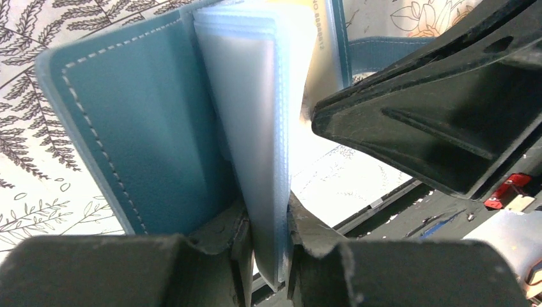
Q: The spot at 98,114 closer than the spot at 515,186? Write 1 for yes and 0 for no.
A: 1
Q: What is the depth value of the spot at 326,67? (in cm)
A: 15.2 cm
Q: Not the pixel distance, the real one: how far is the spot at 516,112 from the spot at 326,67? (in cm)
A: 8.6 cm
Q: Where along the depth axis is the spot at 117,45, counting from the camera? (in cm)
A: 7.4 cm
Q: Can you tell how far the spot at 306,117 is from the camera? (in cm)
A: 16.6 cm
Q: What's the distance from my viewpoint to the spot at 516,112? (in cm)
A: 10.5 cm
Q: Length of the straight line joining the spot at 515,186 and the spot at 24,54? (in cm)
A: 20.2 cm
